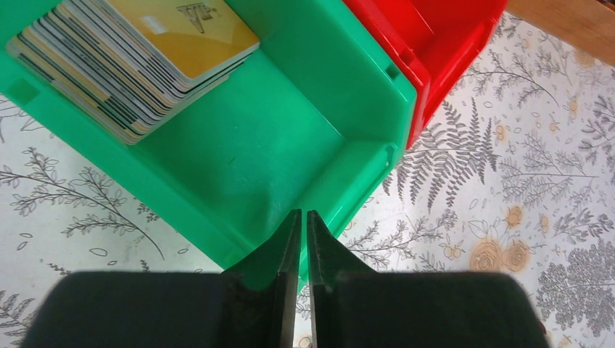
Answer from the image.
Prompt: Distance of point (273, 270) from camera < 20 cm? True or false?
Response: true

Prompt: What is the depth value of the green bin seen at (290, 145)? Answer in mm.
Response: Its depth is about 212 mm.

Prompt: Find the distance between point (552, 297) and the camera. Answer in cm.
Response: The depth is 31.6 cm.

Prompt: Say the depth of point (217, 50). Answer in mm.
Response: The camera is 154 mm from point (217, 50).

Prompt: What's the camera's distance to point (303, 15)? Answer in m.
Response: Its depth is about 0.150 m.

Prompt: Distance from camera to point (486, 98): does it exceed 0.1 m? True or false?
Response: true

